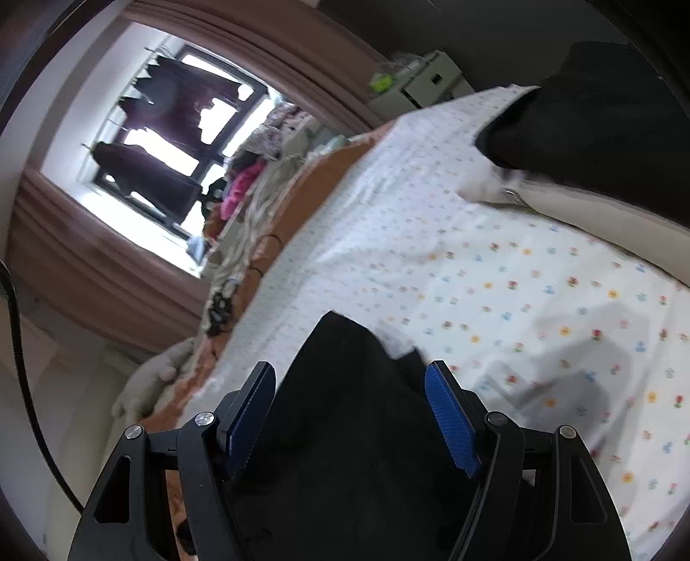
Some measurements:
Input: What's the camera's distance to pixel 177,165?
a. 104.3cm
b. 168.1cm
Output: b
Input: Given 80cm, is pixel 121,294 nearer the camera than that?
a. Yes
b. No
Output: b
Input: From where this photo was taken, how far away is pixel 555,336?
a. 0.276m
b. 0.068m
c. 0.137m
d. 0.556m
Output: c
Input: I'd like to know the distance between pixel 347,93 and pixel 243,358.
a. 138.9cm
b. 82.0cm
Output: a
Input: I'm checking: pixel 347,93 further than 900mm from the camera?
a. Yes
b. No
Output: a
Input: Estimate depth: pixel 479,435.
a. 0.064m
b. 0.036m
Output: a
